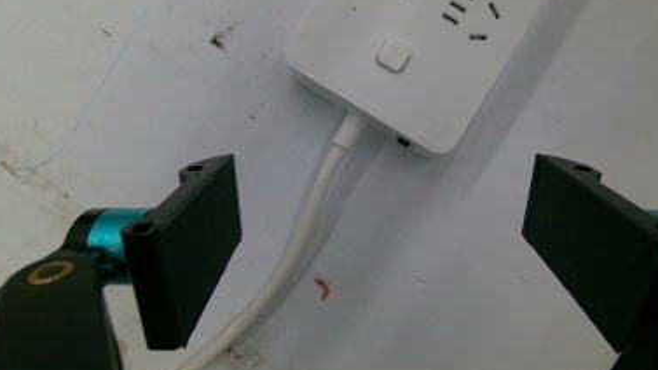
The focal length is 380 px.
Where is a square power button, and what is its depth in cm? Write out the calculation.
Position in the image: (393, 53)
Edges: (381, 47), (406, 64)
Apparent span = sqrt((406 - 381)**2 + (64 - 47)**2) = 30 px
Physical span ~ 1.3 cm
Distance = focal length * physical span / apparent span = 380 * 1.3 / 30 = 16.5 cm
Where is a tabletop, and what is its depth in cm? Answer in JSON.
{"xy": [82, 68], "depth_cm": 19.5}
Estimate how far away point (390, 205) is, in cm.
19.1
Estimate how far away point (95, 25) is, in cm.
19.5
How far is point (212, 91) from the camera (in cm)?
19.3
